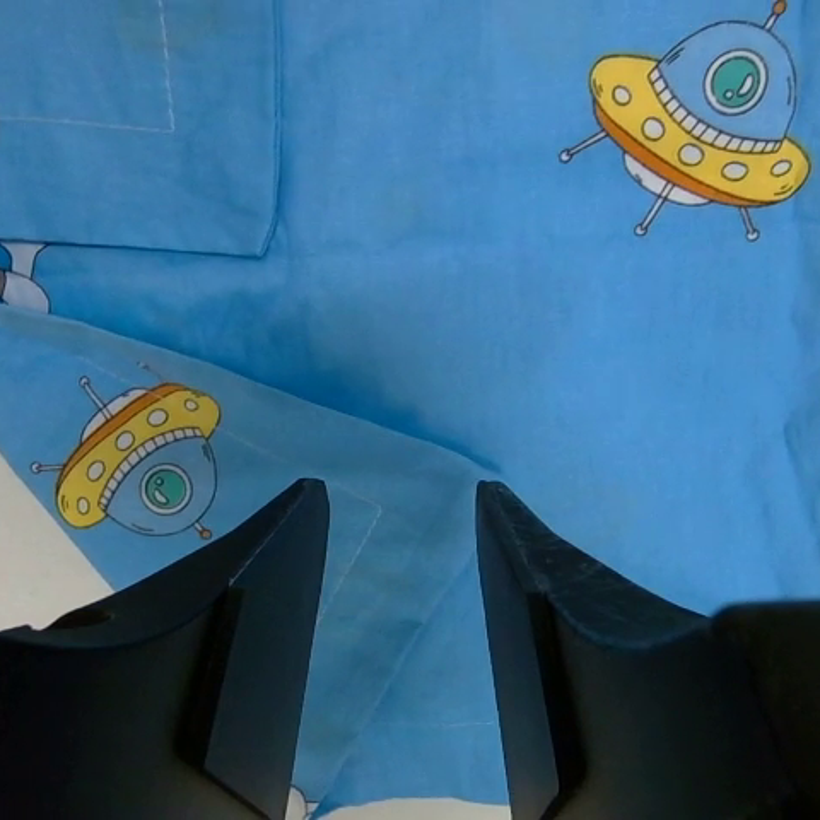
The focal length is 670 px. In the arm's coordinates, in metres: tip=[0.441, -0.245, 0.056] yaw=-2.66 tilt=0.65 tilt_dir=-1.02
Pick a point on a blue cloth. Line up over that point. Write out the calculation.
Blue cloth: at (685, 388)
Going straight down, the gripper lands at: (408, 450)
Gap right in the picture ≈ 0.072 m
Gap up in the picture ≈ 0.017 m
Picture right, in the arm's axes = (cos(yaw), sin(yaw)) = (cos(-2.66), sin(-2.66)) = (-0.886, -0.463)
Picture up, in the arm's axes = (-sin(yaw), cos(yaw)) = (0.463, -0.886)
Move = gap right × picture right + gap up × picture up = 0.072 × (-0.886, -0.463) + 0.017 × (0.463, -0.886) = (-0.056, -0.048) m
Goal = tip + move = (0.441, -0.245) + (-0.056, -0.048) = (0.385, -0.293) m
Distance to move = √((-0.056)² + (-0.048)²) = 0.074 m
Already lined up (within 0.02 m)? 0.074 ≥ 0.02, so no
